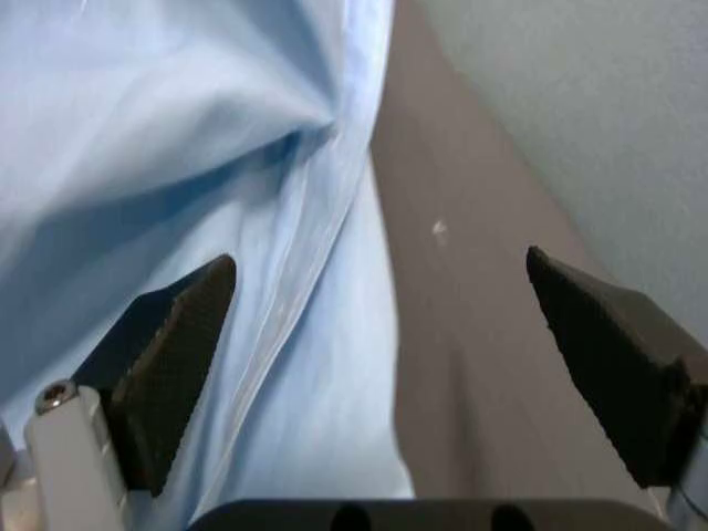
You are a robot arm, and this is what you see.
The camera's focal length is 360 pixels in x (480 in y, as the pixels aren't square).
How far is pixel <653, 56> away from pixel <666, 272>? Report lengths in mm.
156 millimetres.
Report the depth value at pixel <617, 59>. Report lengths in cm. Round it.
34 centimetres.
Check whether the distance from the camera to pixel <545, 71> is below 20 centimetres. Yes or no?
No.
